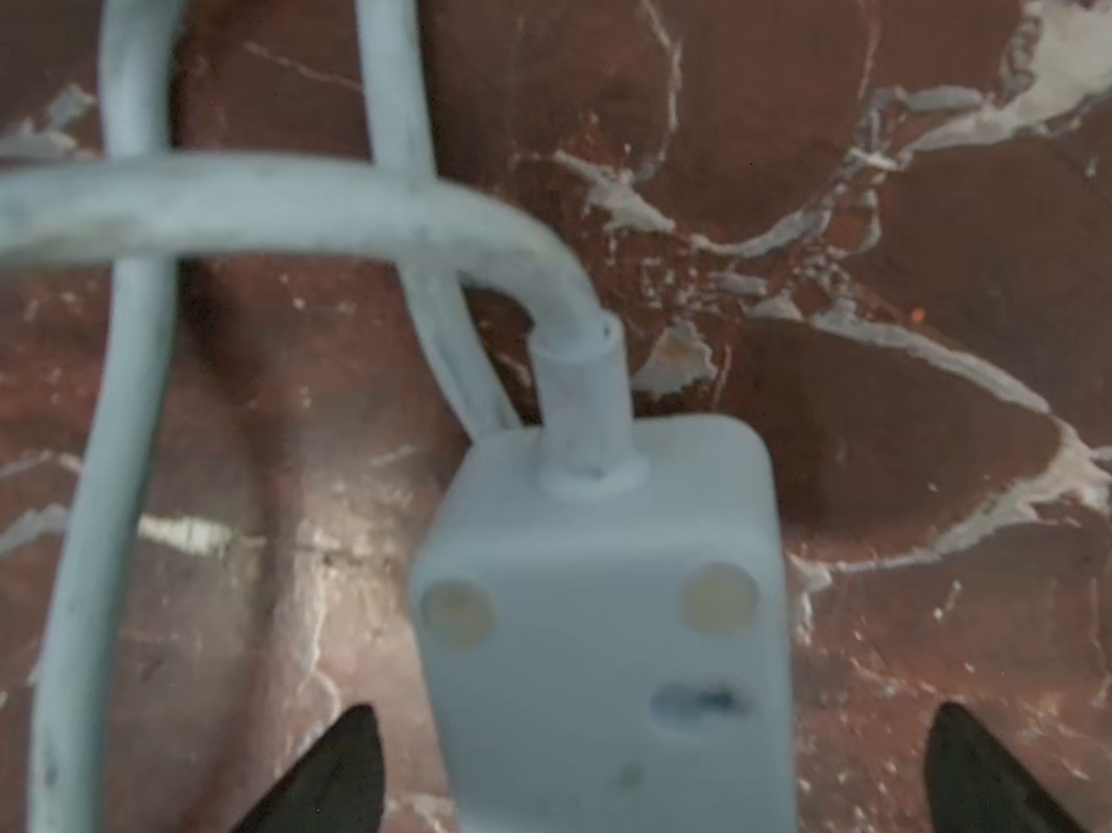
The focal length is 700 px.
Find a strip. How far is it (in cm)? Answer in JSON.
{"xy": [620, 679], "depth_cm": 8.1}
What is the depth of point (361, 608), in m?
0.12
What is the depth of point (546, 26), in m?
0.10
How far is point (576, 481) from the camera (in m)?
0.08
